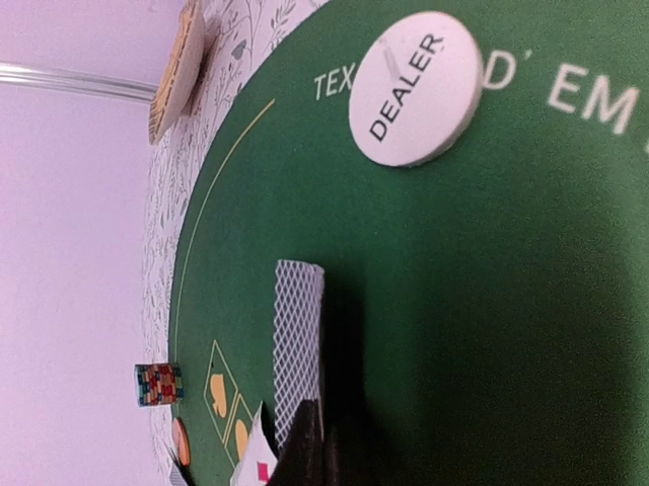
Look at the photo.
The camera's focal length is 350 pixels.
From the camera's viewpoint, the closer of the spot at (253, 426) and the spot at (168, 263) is the spot at (253, 426).
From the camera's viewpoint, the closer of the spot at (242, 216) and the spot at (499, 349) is the spot at (499, 349).
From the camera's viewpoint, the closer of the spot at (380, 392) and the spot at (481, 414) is the spot at (481, 414).
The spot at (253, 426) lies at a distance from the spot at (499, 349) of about 129 millimeters.
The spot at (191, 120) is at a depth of 326 millimeters.
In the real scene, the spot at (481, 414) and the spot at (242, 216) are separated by 146 millimeters, point to point.
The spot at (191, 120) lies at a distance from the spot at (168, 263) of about 153 millimeters.
